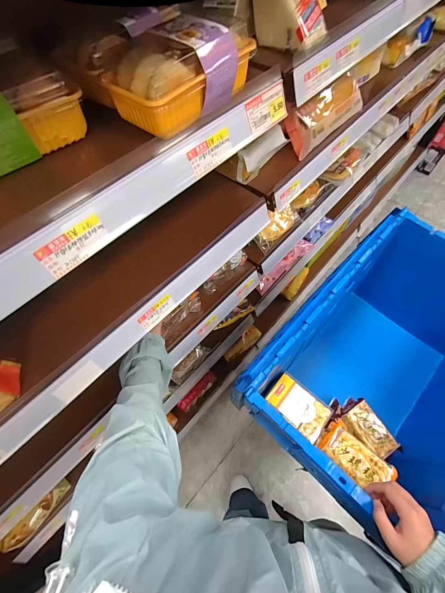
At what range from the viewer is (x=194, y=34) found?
262mm

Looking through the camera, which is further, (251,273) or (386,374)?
(386,374)

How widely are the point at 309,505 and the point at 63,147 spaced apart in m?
1.42

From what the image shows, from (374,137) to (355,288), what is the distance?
0.53 metres

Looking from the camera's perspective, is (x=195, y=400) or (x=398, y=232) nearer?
(x=398, y=232)

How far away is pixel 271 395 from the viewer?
0.63m

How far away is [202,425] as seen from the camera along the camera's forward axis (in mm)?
1272

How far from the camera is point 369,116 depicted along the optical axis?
669 millimetres

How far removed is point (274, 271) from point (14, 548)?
1.04m

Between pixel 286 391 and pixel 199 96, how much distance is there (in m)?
0.58

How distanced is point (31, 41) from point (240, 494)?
4.545 feet

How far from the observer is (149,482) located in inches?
10.41

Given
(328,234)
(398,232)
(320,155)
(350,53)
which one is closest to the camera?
(350,53)

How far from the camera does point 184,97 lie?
26.8 centimetres

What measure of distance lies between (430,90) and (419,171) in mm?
1174

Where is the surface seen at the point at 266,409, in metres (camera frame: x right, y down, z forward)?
(0.078, 0.199, 0.486)

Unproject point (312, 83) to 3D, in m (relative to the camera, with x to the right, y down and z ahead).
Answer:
(0.125, -0.297, 0.384)

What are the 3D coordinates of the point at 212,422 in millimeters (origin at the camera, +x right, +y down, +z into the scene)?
(-44, 582, 1275)

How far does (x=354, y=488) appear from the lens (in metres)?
0.44

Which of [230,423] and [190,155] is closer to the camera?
[190,155]

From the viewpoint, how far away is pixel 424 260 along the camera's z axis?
2.427 ft

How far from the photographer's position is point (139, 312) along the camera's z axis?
1.396 ft

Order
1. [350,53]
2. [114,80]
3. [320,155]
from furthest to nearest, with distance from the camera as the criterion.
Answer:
[320,155] → [350,53] → [114,80]
